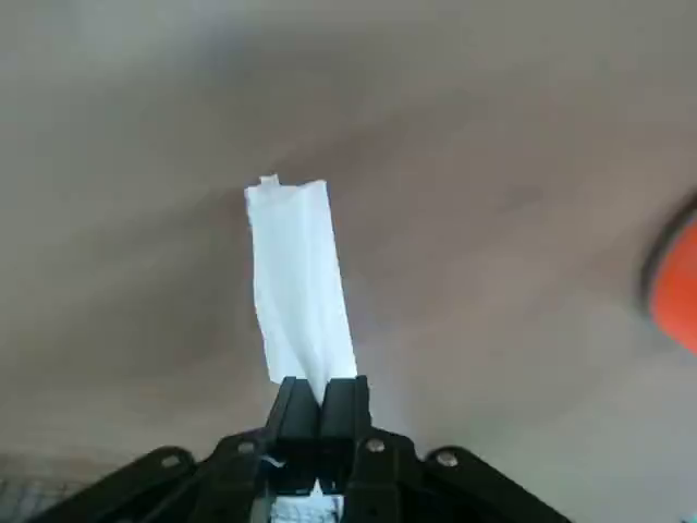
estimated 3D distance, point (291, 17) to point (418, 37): 7 cm
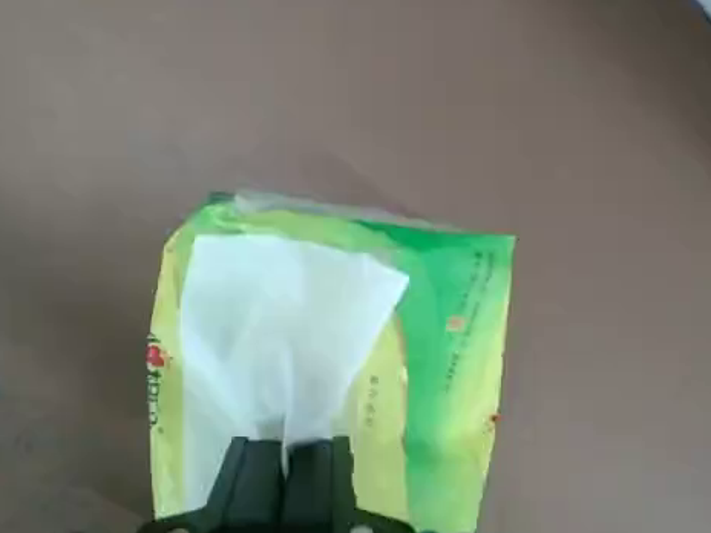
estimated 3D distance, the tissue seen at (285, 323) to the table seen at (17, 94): 13 cm
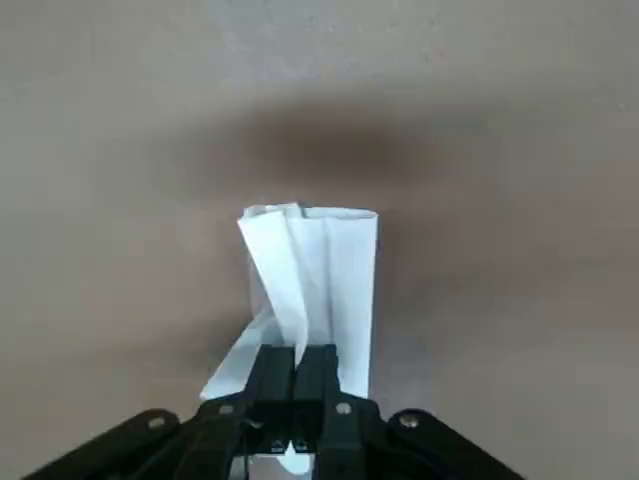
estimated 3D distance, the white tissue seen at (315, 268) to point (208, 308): 5 cm
